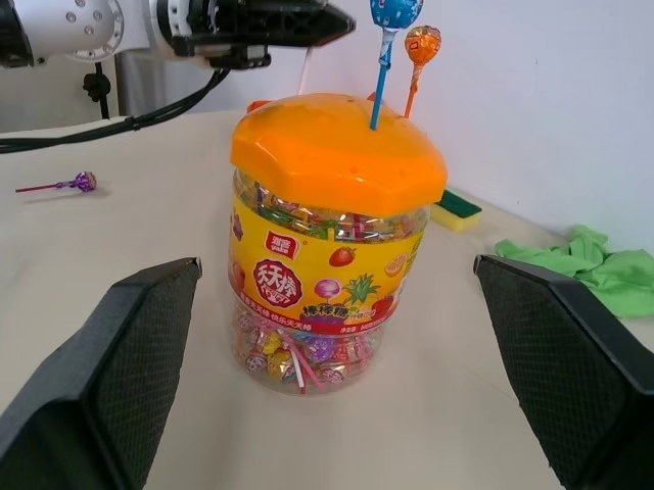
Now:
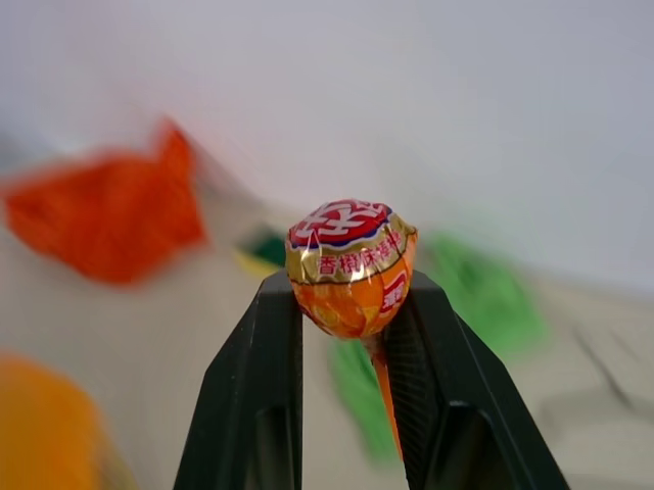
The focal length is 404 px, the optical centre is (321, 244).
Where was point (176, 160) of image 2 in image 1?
hidden
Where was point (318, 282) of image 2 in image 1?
moved
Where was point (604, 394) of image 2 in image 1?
out of view
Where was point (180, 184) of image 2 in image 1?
hidden
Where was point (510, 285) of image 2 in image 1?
[647, 280]
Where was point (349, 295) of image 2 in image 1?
moved
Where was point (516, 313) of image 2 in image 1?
[648, 303]
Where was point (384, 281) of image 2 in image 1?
moved
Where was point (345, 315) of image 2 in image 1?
moved
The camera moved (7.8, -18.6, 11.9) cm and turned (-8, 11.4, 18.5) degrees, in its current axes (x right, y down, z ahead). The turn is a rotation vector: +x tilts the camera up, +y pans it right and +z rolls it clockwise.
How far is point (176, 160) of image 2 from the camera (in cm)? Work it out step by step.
In image 1: hidden, so can't triangulate
Estimated depth ≈ 59.1 cm
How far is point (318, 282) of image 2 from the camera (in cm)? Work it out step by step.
In image 1: it moved, so can't triangulate
Estimated depth ≈ 6.9 cm
